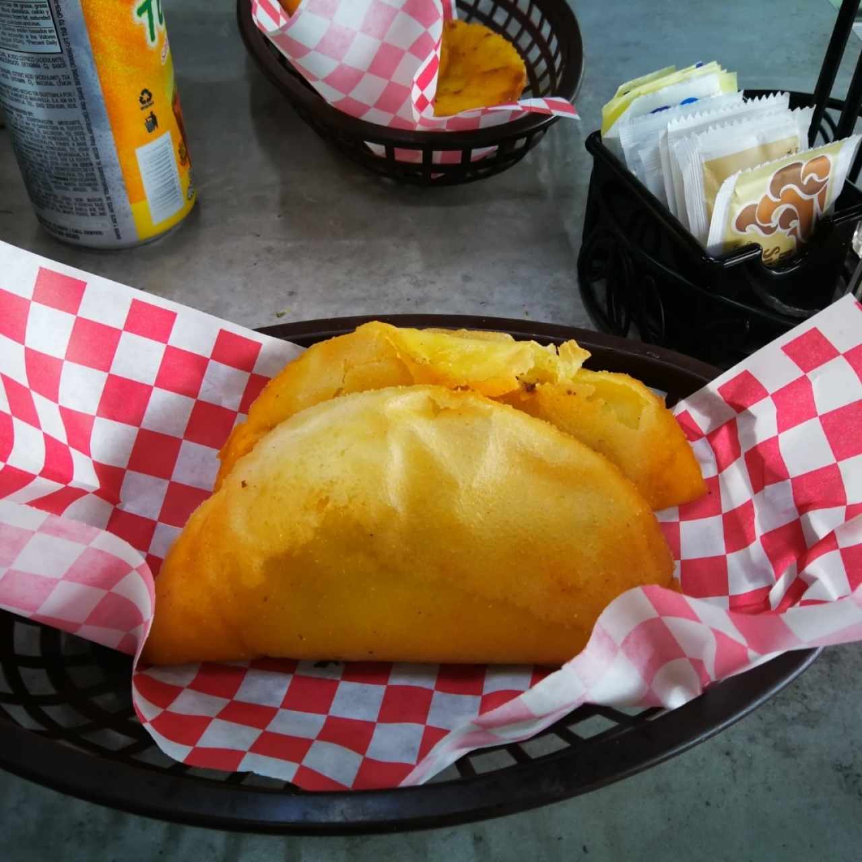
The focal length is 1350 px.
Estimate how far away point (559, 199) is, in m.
0.59
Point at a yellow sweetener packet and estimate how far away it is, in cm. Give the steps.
Position in the image: (650, 88)
Edge pixels: (602, 114), (716, 62)
Size in pixels = sqrt((716 - 602)**2 + (114 - 62)**2) = 125 px
True size ~ 4.6 cm
Depth = focal length * true size / size in pixels = 1350 * 4.6 / 125 = 49.7 cm
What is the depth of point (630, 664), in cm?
32.4
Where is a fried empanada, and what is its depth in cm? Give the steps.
Position in the image: (407, 541)
Edge pixels: (161, 571), (652, 514)
Size in pixels = sqrt((652 - 161)**2 + (571 - 514)**2) = 494 px
True size ~ 13.1 cm
Depth = focal length * true size / size in pixels = 1350 * 13.1 / 494 = 35.8 cm
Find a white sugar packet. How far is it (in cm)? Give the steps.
Position in the image: (733, 157)
Edge pixels: (683, 192), (812, 108)
Size in pixels = sqrt((812 - 683)**2 + (192 - 108)**2) = 154 px
True size ~ 5.2 cm
Depth = focal length * true size / size in pixels = 1350 * 5.2 / 154 = 45.6 cm
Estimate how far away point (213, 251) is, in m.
0.55
